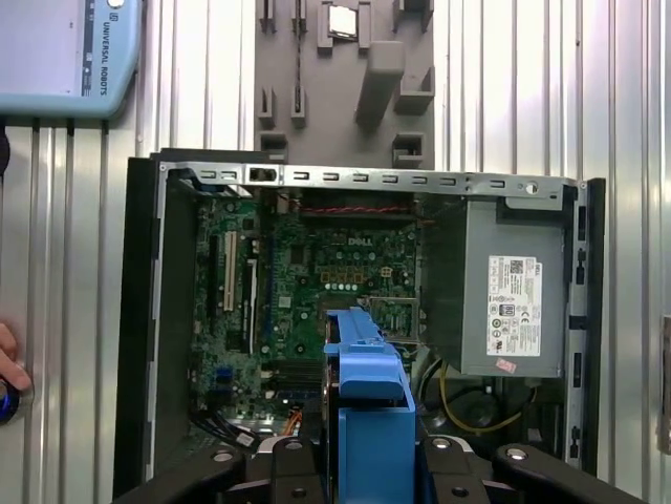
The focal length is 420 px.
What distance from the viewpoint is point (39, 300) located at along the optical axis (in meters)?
0.475

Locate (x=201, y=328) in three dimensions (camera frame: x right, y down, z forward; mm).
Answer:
(-144, 78, 457)

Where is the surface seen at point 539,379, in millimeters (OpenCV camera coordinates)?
(187, 111, 375)

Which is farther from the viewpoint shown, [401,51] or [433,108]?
[433,108]

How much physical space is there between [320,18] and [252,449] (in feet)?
1.527

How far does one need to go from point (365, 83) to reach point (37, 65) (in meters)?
0.366

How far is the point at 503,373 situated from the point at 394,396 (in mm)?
237

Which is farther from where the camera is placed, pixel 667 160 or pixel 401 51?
pixel 667 160

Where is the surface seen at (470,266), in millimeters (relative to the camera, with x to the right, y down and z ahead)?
(107, 7, 324)

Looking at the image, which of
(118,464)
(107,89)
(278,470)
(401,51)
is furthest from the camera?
(107,89)

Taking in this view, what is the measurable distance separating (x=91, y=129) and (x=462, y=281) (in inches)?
17.54

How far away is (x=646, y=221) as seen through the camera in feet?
1.610

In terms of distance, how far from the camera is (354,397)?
0.121 meters

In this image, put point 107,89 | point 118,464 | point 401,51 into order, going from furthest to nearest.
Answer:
1. point 107,89
2. point 401,51
3. point 118,464

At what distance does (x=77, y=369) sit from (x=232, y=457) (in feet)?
1.515

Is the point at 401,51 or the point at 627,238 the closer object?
the point at 401,51

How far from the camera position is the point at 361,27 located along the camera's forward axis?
0.473m

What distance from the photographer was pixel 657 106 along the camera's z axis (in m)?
0.495

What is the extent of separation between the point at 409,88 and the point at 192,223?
28.7cm

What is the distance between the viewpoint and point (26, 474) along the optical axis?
46.9cm

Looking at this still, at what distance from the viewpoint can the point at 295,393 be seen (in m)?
0.449

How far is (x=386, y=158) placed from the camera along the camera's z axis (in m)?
0.479

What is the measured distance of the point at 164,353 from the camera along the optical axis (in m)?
0.329
